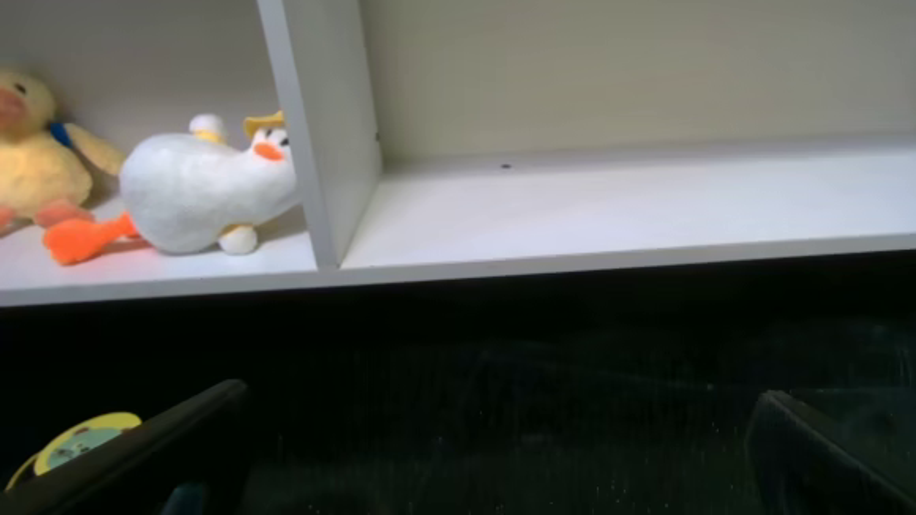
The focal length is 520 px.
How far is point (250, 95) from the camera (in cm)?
42.3
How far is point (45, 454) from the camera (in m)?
0.30
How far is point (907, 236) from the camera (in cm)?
33.0
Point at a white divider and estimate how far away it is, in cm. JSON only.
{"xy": [316, 105], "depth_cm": 29.3}
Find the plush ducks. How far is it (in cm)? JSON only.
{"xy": [199, 191], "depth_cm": 31.5}
